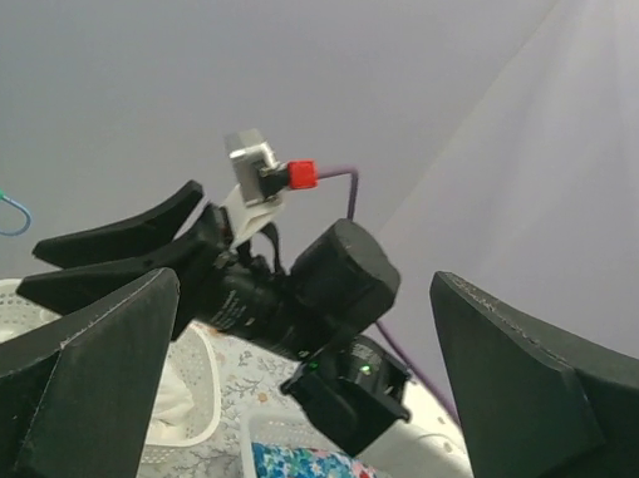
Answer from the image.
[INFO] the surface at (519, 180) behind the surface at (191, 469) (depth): 0.166 m
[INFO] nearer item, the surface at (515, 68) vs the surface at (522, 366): the surface at (522, 366)
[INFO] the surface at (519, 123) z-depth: 0.898 m
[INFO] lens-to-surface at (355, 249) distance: 0.342 m
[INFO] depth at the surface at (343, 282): 0.339 m
